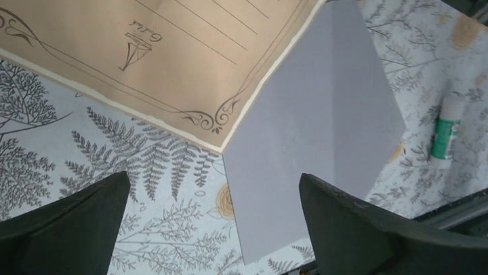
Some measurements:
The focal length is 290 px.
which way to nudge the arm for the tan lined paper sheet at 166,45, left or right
Left

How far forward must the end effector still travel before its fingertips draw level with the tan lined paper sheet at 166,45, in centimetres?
~8.6 cm

